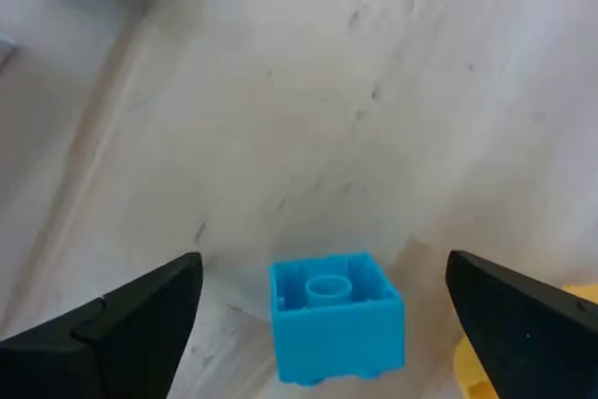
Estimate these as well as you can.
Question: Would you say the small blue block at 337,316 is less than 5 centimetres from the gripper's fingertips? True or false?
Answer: true

